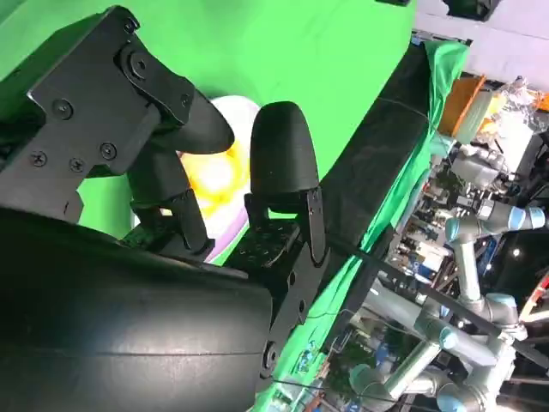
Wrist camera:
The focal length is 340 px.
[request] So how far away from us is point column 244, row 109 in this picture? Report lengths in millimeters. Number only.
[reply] 303
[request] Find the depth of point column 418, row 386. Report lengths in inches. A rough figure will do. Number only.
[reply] 41
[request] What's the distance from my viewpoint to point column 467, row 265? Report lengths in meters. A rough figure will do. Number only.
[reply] 1.01
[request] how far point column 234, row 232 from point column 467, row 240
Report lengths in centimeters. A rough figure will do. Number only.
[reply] 94
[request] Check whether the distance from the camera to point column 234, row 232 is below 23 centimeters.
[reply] no
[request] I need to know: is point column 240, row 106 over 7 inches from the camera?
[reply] yes
